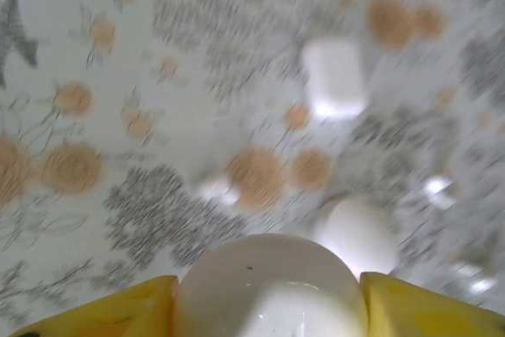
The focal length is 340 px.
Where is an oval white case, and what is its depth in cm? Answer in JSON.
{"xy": [357, 233], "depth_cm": 21.2}
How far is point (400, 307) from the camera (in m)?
0.07
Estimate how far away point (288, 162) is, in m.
0.23
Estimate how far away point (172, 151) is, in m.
0.21
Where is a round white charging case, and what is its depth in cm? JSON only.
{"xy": [270, 299], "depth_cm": 7.0}
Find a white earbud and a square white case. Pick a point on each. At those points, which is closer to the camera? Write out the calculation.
White earbud: at (216, 188), depth ≈ 20.1 cm
Square white case: at (334, 77), depth ≈ 22.7 cm
Comparison: 20.1 < 22.7
Closer to the camera: white earbud
